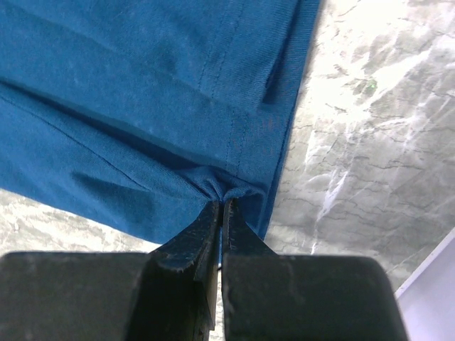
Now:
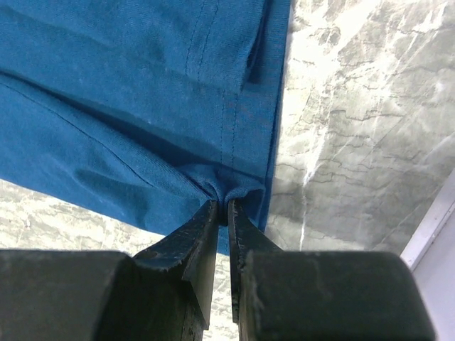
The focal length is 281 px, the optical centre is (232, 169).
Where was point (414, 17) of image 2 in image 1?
[449, 82]
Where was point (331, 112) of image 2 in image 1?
[355, 158]
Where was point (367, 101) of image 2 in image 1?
[392, 152]
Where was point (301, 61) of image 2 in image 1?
[333, 107]
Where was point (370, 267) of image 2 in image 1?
on the gripper
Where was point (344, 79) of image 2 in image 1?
[373, 129]
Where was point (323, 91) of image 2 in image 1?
[350, 138]
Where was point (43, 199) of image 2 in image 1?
[35, 205]
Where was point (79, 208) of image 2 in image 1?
[77, 217]
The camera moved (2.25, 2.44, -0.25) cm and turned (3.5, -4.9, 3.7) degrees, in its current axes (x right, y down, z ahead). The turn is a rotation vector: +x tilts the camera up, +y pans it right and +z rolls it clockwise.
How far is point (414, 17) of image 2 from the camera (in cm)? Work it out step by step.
Same point in image 1: (449, 82)
Lens distortion: small
Without the rotation = (449, 82) rotated by (-3.5, 4.9, -3.7) degrees = (479, 80)
Shift in x = 479 - 414 = 65 px
Pixels from centre = 479 - 232 = 247 px
Depth = (focal length * move right - pixels from centre * move ahead) / shift = (281 * 2.25 - 247 * (-0.25)) / 65 = (632.25 - (-61.75)) / 65 = 694 / 65 = 10.7 cm
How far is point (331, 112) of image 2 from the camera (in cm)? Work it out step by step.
Same point in image 1: (355, 158)
Lens distortion: small
Without the rotation = (355, 158) rotated by (-3.5, 4.9, -3.7) degrees = (384, 166)
Shift in y = 166 - 112 = 54 px
Pixels from centre = 166 - 169 = -3 px
Depth = (focal length * move down - pixels from centre * move ahead) / shift = (281 * 2.44 - (-3) * (-0.25)) / 54 = (685.64 - 0.75) / 54 = 684.89 / 54 = 12.7 cm
